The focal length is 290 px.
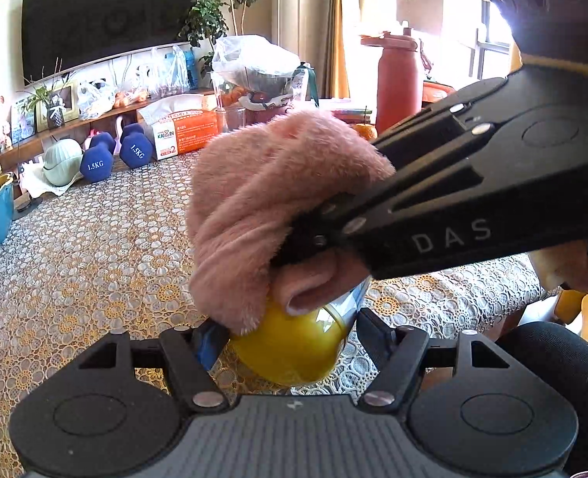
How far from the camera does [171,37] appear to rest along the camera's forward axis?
132.8 cm

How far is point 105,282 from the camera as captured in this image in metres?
0.22

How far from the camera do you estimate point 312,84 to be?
0.52 metres

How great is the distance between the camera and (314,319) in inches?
4.53

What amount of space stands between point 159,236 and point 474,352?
11.17 inches

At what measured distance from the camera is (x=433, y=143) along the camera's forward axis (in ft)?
0.34

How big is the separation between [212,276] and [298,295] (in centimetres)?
3.4

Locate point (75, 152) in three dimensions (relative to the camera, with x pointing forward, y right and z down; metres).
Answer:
(0.393, -0.388, -0.155)

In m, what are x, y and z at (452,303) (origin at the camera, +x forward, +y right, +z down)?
(0.204, 0.127, 0.051)

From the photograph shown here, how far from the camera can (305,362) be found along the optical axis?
4.45 inches

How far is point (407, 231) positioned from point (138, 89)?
1826mm

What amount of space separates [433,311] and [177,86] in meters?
1.79

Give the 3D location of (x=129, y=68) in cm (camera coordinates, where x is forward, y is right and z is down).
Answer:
(138.8, -103.5, -108.2)

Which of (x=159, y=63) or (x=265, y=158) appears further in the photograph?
(x=159, y=63)

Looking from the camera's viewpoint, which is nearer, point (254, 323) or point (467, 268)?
point (254, 323)

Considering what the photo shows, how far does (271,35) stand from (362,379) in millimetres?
1968

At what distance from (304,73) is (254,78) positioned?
106 mm

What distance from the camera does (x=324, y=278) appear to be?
4.29 inches

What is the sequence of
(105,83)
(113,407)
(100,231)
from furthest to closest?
1. (105,83)
2. (100,231)
3. (113,407)

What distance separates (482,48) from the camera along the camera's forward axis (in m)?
1.86

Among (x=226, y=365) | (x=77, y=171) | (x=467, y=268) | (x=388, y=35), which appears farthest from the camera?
(x=388, y=35)

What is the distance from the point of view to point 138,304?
0.20m

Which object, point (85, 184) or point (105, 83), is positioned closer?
point (85, 184)
